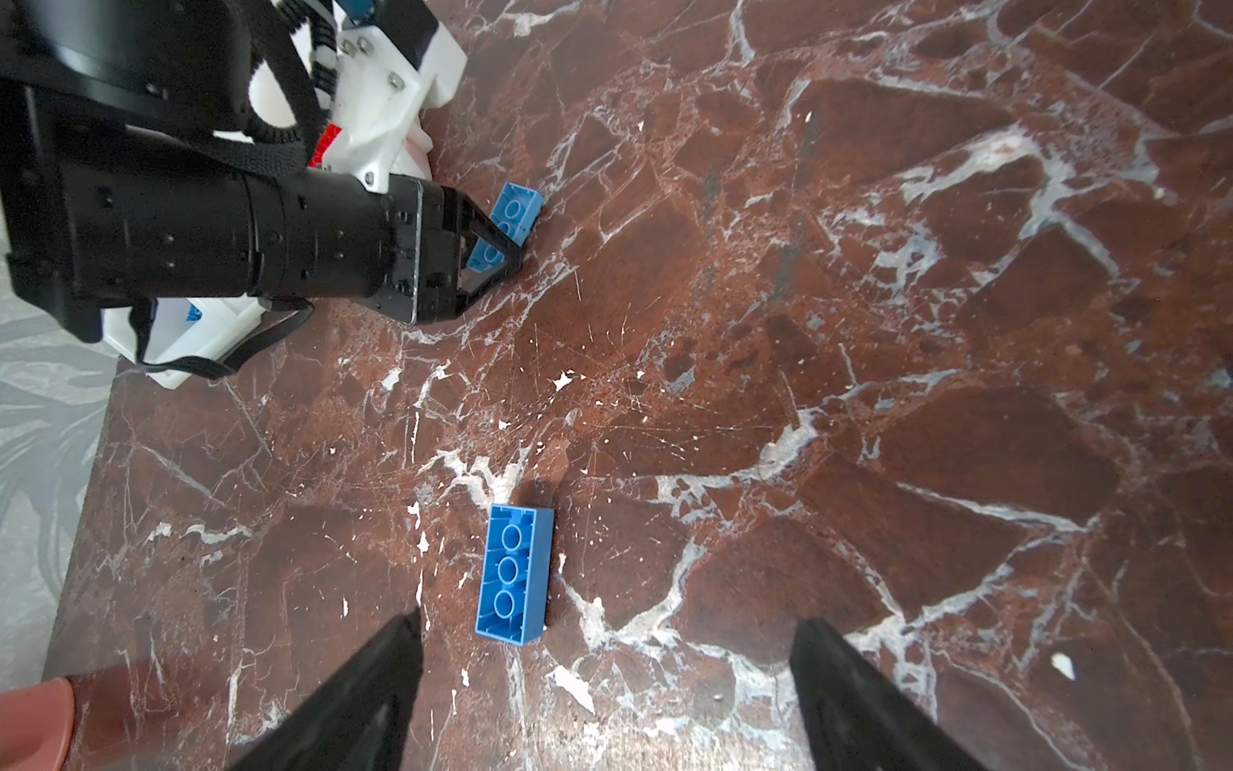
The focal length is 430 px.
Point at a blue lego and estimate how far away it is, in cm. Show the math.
Position in the image: (520, 528)
Endpoints: (483, 572), (548, 578)
Apparent size = √((548 - 483)² + (578 - 572)²) = 65 px
Real size ≈ 3.8 cm
Depth = focal length × real size / apparent size = 430 × 3.8 / 65 = 25.1 cm
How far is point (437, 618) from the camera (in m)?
0.277
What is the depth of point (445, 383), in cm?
31.5
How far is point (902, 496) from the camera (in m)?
0.185
